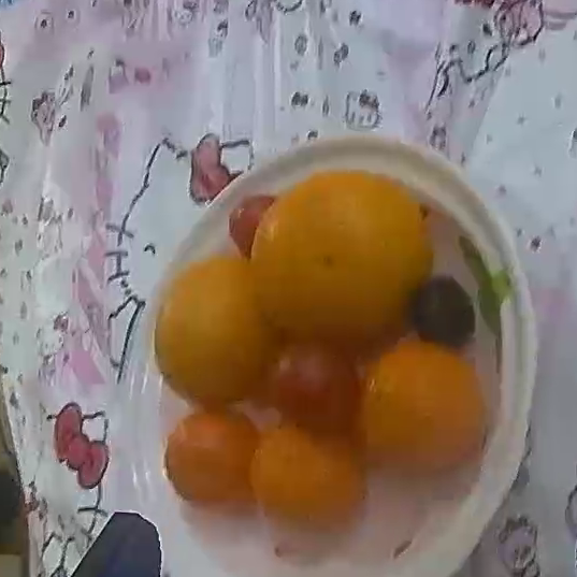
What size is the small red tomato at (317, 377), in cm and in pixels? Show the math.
Physical size ~ 2.9 cm
Endpoints: (305, 427), (325, 346)
Size in the image = sqrt((325 - 305)**2 + (427 - 346)**2) = 83 px
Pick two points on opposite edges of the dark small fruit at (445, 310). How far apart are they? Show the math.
Physical size ~ 2.2 cm
Endpoints: (412, 302), (475, 318)
Size in the image = sqrt((475 - 412)**2 + (318 - 302)**2) = 65 px
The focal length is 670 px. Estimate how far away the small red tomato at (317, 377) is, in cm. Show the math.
Depth = focal length * physical size / size in the image = 670 * 2.9 / 83 = 23.4 cm
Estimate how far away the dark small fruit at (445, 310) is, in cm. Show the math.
Depth = focal length * physical size / size in the image = 670 * 2.2 / 65 = 22.7 cm
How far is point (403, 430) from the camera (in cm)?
20.6
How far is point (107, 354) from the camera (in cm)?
33.5
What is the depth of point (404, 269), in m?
0.222
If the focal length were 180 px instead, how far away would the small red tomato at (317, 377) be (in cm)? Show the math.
Depth = focal length * physical size / size in the image = 180 * 2.9 / 83 = 6.3 cm
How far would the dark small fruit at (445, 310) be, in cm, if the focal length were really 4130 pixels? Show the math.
Depth = focal length * physical size / size in the image = 4130 * 2.2 / 65 = 139.8 cm
